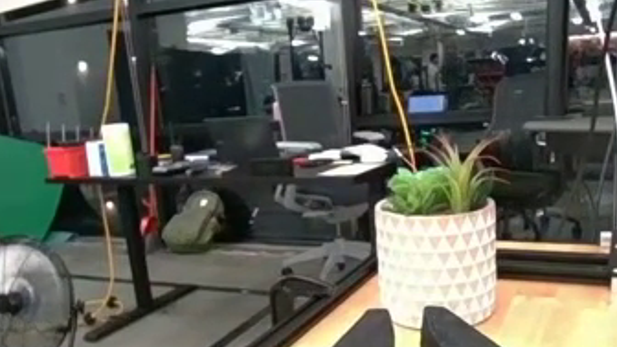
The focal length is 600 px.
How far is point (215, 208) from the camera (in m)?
3.585
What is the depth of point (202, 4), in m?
3.554
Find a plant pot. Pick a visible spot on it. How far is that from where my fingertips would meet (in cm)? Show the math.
Where the fingertips would meet: pixel (409, 334), depth ≈ 11.0 cm
Plant pot: pixel (436, 250), depth ≈ 60.8 cm
Ahead = object depth - fingertip depth = 60.8 - 11.0 = 49.8 cm
Right of the fingertips ≈ 7.4 cm
Down from the fingertips ≈ 0.2 cm
Distance = √(ahead² + right² + down²) = √(49.8² + 7.4² + 0.2²) = 50.3 cm
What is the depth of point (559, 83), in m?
1.257
